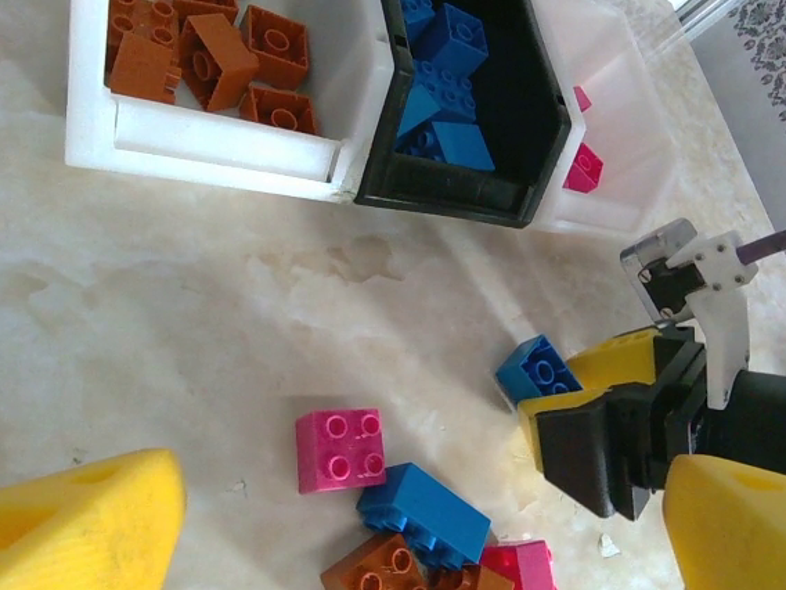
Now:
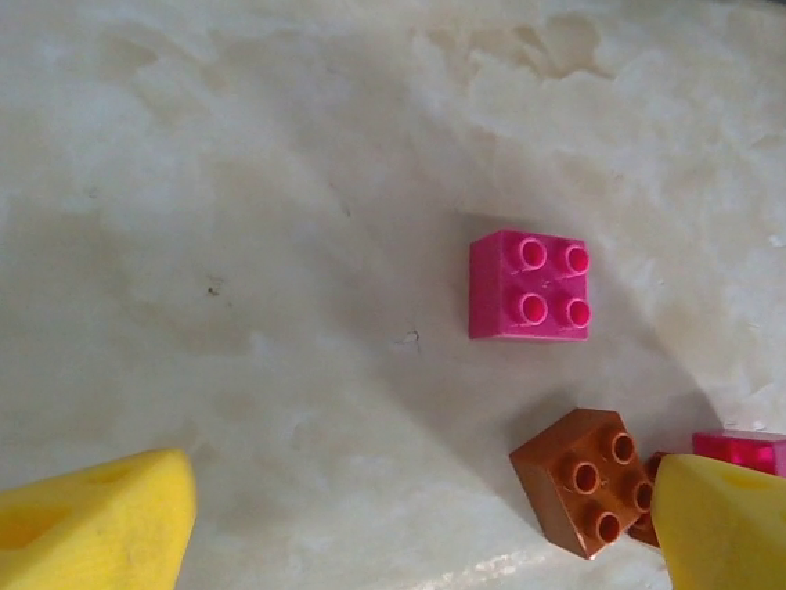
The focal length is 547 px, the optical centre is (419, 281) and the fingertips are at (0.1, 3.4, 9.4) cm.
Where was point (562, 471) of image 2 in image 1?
[355, 583]
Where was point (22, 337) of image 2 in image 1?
out of view
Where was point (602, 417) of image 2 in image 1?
[388, 538]
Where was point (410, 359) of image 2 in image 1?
[238, 504]
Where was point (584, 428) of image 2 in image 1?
[374, 548]
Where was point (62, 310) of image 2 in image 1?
out of view
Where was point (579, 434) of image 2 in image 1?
[369, 552]
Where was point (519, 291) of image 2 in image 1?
[328, 455]
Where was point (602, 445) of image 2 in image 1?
[386, 560]
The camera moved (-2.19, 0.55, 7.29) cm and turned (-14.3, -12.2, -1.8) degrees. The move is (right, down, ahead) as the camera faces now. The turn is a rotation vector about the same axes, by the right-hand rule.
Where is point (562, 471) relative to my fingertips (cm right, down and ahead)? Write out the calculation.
Same point in image 1: (355, 583)
Lens distortion: small
Corrected for the turn = (355, 583) rotated by (14.3, 12.2, 1.8) degrees = (466, 422)
Parallax in x = 466 - 562 = -96 px
Pixels from centre = 466 - 419 = 47 px
Depth = (focal length · move right - pixels from centre · move ahead) / parallax = (547 · (-2.19) - 47 · 7.29) / (-96) = (-1197.93 - 342.63) / (-96) = -1540.56 / (-96) = 16.0 cm
Right of the camera = (x - centre x) · depth / focal length = (562 - 419) · 16.0 / 547 = 4.2 cm
Down from the camera = (y - centre y) · depth / focal length = (471 - 281) · 16.0 / 547 = 5.6 cm
From the fingertips = (right, down, depth) - fingertips = (4.2, 5.6, 16.0) - (0.1, 3.4, 9.4) = (4.1, 2.2, 6.6) cm
Between the fingers? no
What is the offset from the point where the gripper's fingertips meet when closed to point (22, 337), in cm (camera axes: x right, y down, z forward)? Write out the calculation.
Same point in image 1: out of view, so can't triangulate
Depth by eye ≈ 12.7 cm
Right of the camera ≈ -9.4 cm
Down from the camera ≈ 1.3 cm
From the fingertips = (right, down, depth) - fingertips = (-9.4, 1.3, 12.7) - (0.1, 3.4, 9.4) = (-9.5, -2.1, 3.3) cm
Between the fingers? no
